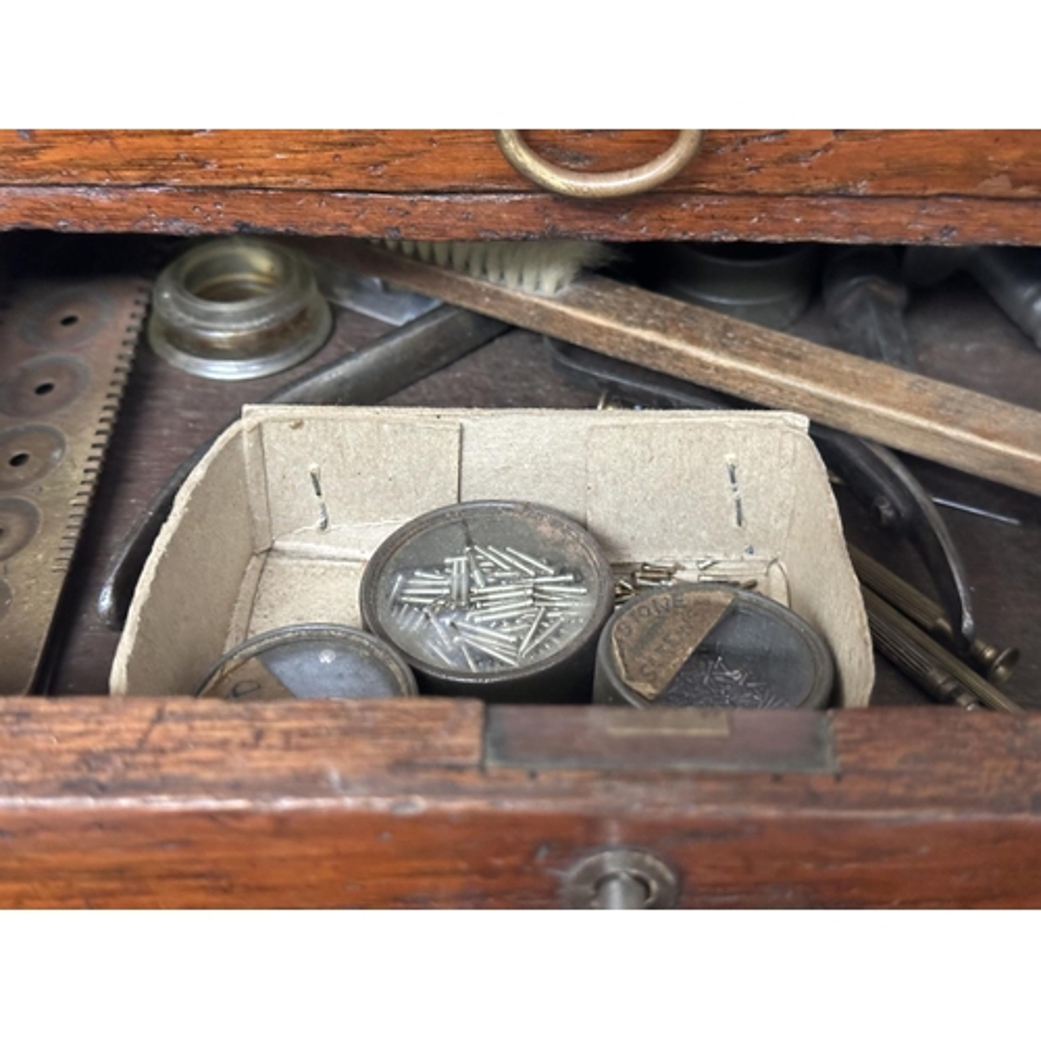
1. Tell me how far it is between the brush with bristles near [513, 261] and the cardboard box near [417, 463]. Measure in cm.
Roughly 4.3 cm.
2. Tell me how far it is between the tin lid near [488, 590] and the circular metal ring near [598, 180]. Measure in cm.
Roughly 6.8 cm.
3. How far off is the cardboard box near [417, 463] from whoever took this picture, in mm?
Close to 325 mm.
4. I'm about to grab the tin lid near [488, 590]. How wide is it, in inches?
Somewhere near 1.6 in.
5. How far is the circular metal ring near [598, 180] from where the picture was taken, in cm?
The circular metal ring near [598, 180] sits about 29.5 cm away.
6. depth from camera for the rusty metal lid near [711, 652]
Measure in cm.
The depth is 30.5 cm.
